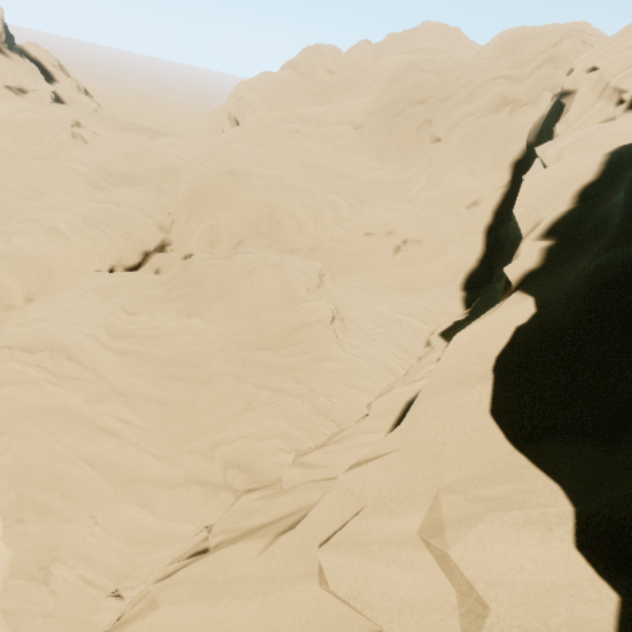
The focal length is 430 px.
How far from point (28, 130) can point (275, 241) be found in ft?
80.5

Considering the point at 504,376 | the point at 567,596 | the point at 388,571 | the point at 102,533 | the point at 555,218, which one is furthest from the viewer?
the point at 102,533

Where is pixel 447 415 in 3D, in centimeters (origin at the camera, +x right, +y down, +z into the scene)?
(149, 114, 500)

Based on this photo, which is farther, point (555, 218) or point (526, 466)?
point (555, 218)

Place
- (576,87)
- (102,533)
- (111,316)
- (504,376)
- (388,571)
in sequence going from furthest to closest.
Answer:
1. (111,316)
2. (102,533)
3. (576,87)
4. (504,376)
5. (388,571)

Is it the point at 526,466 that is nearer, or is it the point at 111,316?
the point at 526,466

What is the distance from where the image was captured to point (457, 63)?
2934cm

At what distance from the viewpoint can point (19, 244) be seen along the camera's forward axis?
2441 cm

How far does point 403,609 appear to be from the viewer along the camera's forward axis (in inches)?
150

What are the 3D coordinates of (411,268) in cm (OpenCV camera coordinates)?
(586, -298, 2713)

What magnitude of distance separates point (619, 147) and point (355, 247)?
20.5m

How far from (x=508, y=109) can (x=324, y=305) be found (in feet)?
55.5

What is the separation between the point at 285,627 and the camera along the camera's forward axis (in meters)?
4.57

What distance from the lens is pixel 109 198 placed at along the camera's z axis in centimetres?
2735

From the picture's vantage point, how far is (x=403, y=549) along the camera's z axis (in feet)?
13.6

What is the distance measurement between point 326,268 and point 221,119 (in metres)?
24.6

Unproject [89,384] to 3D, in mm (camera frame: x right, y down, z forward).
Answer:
(-10523, 3171, 19112)

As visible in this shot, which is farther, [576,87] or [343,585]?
[576,87]

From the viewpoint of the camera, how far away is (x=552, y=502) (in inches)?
146

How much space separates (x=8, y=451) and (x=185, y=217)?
55.3 feet

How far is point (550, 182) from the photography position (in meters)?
7.38

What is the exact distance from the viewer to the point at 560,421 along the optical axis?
4.39 meters

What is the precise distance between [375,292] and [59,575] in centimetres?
1992
